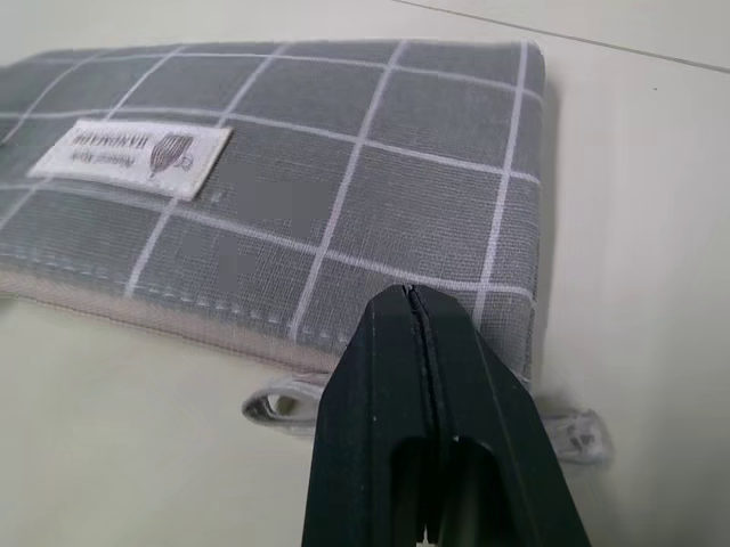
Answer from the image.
(1) Give the depth of point (519,116) relative to the camera.
Solution: The depth is 12.6 cm.
(2) Which object, point (225,128) or point (171,280), has more distance to the camera?
Solution: Point (225,128).
(3) What's the z-distance of point (315,187) from the camera?
Solution: I'd say 11.4 cm.
(4) Find the distance between point (519,116) and point (315,187).
Solution: Roughly 6.2 cm in a straight line.
(5) Need depth of point (568,366) from the camera.
Solution: It's roughly 10.1 cm from the lens.
